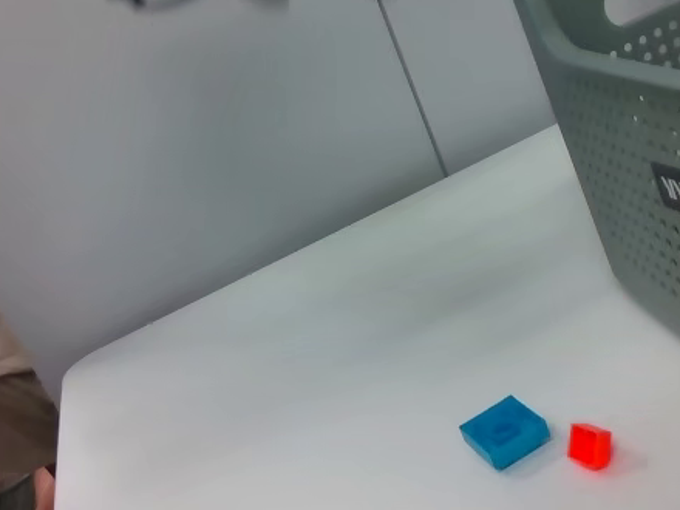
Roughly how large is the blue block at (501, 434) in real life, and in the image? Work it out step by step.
True size ≈ 3.3 cm
Opposite edges: (477, 450), (535, 414)
Size in pixels = sqrt((535 - 477)^2 + (450 - 414)^2) = 68 px
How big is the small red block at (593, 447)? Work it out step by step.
True size ≈ 2.0 cm
Opposite edges: (568, 443), (611, 450)
Size in pixels = sqrt((611 - 568)^2 + (450 - 443)^2) = 44 px
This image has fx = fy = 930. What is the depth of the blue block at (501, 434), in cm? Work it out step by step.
Distance = focal length * true size / size in pixels = 930 * 3.3 / 68 = 45.1 cm
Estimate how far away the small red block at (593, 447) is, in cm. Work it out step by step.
Distance = focal length * true size / size in pixels = 930 * 2.0 / 44 = 42.3 cm
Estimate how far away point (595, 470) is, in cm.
42.1
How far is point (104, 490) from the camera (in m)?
0.570
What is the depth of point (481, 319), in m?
0.578
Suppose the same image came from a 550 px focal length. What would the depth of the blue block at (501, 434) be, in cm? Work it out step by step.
Distance = focal length * true size / size in pixels = 550 * 3.3 / 68 = 26.7 cm
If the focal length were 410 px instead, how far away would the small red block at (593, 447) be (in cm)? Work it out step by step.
Distance = focal length * true size / size in pixels = 410 * 2.0 / 44 = 18.6 cm
